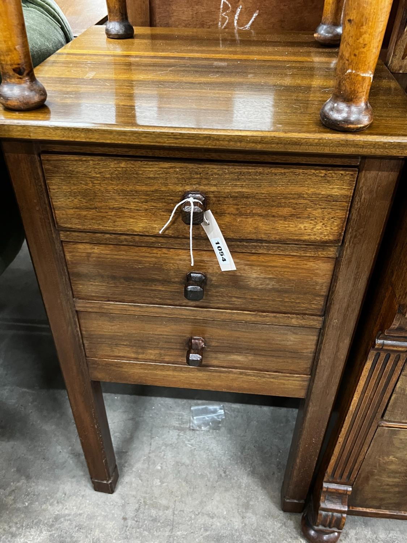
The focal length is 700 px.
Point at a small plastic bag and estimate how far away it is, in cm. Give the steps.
Location: (207, 417)
Endpoints: (191, 419), (224, 415)
Apparent size = sqrt((224 - 191)^2 + (419 - 415)^2) = 33 px
Real size: about 7.1 cm
Distance from the camera = focal length * real size / apparent size = 700 * 7.1 / 33 = 150.6 cm
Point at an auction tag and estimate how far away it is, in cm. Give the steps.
Location: (217, 242)
Endpoints: (205, 211), (229, 270)
Apparent size = sqrt((229 - 205)^2 + (270 - 211)^2) = 64 px
Real size: about 8.5 cm
Distance from the camera = focal length * real size / apparent size = 700 * 8.5 / 64 = 93.0 cm
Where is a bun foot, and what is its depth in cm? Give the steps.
Location: (346, 115)
Endpoints: (321, 112), (372, 118)
Apparent size = sqrt((372 - 321)^2 + (118 - 112)^2) = 51 px
Real size: about 6.1 cm
Distance from the camera = focal length * real size / apparent size = 700 * 6.1 / 51 = 83.7 cm
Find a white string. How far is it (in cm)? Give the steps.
Location: (190, 223)
Endpoints: (184, 199), (191, 265)
Apparent size = sqrt((191 - 184)^2 + (265 - 199)^2) = 66 px
Real size: about 8.4 cm
Distance from the camera = focal length * real size / apparent size = 700 * 8.4 / 66 = 89.1 cm
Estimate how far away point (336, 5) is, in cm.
110.2
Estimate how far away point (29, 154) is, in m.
0.896
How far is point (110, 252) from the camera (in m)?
0.976
